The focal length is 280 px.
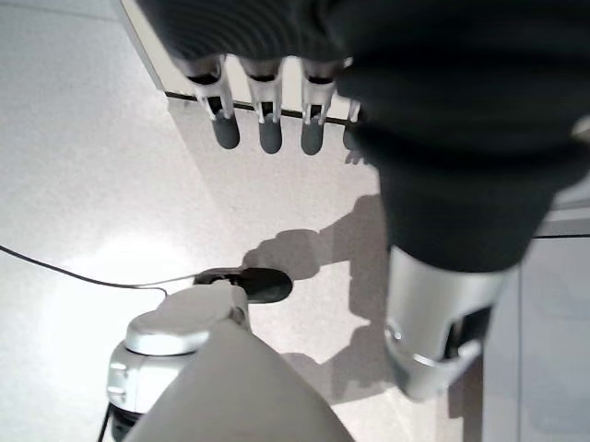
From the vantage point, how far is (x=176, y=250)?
22.61 inches

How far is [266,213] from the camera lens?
1.998 ft

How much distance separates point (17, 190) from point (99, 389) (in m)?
0.41

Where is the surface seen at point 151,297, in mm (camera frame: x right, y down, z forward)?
(-269, 106, 554)

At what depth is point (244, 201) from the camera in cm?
60.7

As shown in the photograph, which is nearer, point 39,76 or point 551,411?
point 551,411

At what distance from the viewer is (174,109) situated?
0.61m

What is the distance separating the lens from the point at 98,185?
0.57m

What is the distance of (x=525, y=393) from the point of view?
42.0cm

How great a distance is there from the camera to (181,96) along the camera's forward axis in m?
0.61

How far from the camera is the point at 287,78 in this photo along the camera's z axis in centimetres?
52.7

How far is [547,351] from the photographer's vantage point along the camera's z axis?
0.40 m

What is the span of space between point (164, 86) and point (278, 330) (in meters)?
0.55

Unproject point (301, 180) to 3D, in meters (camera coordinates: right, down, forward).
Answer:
(0.026, -0.139, 0.624)

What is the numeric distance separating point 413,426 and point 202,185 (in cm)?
66.2

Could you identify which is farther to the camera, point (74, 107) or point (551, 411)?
point (74, 107)

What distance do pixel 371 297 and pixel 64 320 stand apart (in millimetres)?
594

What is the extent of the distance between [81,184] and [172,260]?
0.23m

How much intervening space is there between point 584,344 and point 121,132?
2.728 feet

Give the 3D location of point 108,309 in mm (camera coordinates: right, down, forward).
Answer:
(-342, 125, 539)
